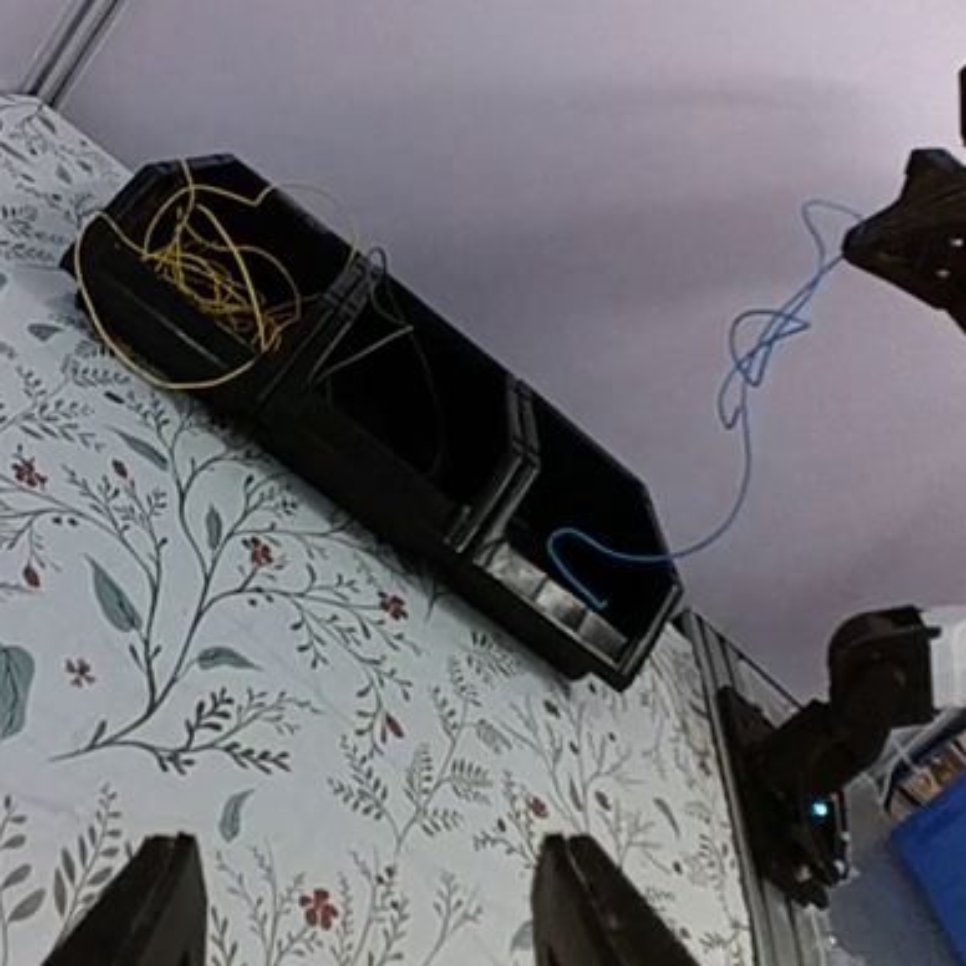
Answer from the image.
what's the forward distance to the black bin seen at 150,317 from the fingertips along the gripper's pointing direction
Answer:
The black bin seen at 150,317: 31.7 cm.
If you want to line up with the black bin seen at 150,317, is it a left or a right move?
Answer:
Left, as far as I can tell.
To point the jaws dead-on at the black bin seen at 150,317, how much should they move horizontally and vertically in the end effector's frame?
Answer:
Shift 10.5 cm left and 2.8 cm down.
